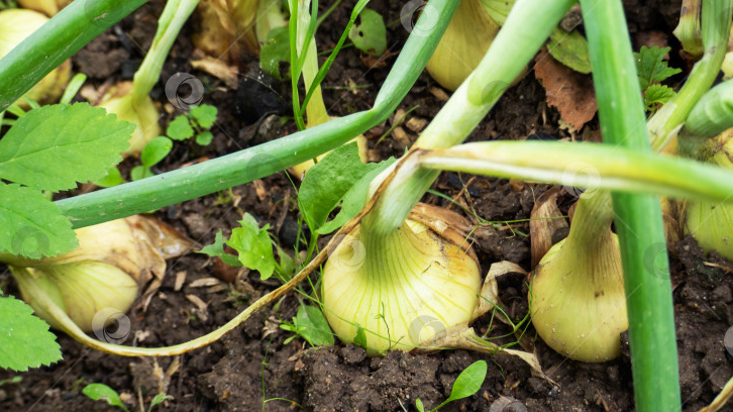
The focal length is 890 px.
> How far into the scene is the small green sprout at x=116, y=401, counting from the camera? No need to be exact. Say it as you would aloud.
four hundred six millimetres
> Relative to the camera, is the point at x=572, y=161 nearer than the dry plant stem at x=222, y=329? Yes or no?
yes
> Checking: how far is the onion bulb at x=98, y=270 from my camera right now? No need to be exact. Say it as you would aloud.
four hundred twenty-two millimetres
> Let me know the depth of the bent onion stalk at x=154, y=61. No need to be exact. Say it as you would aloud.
four hundred forty-eight millimetres
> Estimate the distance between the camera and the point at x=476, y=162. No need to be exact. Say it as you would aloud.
two hundred eighty-two millimetres
